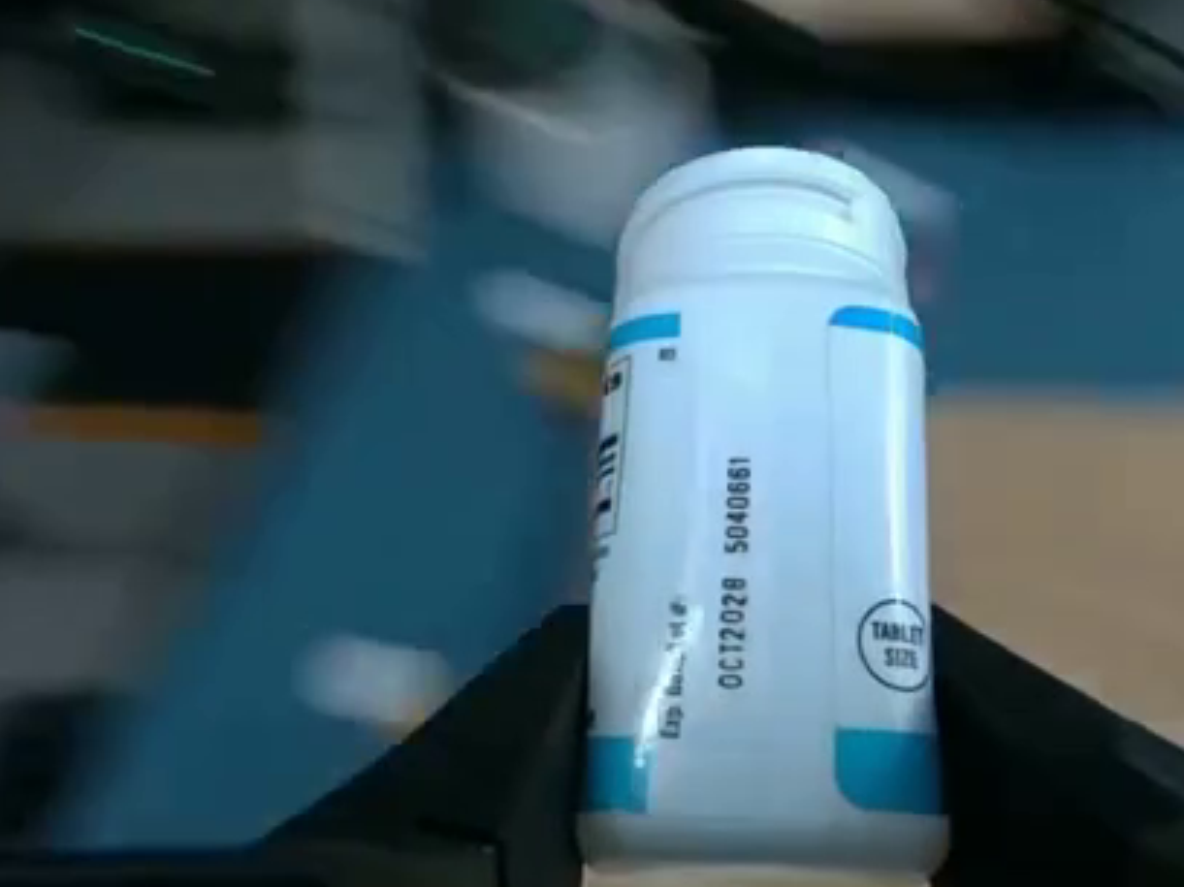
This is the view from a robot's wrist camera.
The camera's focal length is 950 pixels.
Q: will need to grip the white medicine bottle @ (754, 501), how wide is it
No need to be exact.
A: About 3 centimeters
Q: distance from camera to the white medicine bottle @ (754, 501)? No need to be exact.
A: About 9 centimeters
